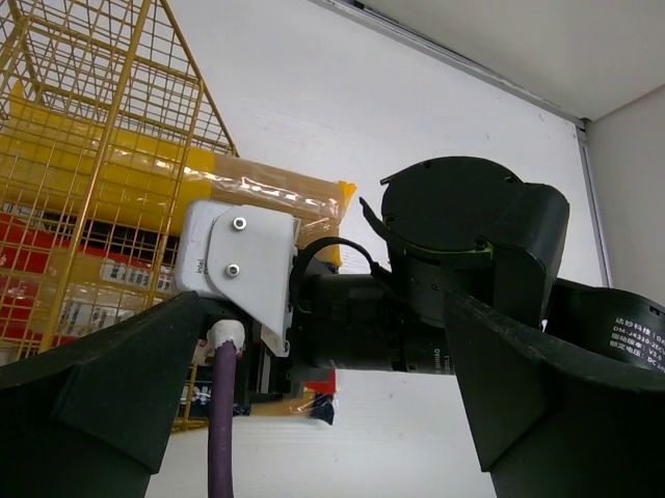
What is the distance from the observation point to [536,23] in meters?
0.646

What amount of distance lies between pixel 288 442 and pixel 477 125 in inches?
22.23

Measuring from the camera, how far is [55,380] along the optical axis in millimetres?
74

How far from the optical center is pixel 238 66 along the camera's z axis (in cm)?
49.2

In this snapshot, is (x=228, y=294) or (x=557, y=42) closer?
(x=228, y=294)

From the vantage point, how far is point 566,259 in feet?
2.283

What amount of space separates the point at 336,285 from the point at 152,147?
201mm

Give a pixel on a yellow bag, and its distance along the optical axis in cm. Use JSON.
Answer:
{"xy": [260, 187], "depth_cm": 34.4}

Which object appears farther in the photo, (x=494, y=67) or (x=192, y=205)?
(x=494, y=67)

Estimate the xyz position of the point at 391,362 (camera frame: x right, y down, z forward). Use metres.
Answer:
(0.028, 0.055, 0.206)

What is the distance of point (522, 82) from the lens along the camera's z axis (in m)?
0.773

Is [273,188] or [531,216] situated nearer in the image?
[531,216]

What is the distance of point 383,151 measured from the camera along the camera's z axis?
56.4 centimetres

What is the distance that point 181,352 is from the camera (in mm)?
133

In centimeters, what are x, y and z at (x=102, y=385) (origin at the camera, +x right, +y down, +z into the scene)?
(-5.1, 2.9, 8.8)

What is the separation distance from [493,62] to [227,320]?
29.96 inches

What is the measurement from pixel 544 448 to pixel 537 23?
2.479ft

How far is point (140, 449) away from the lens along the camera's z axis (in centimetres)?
10.5
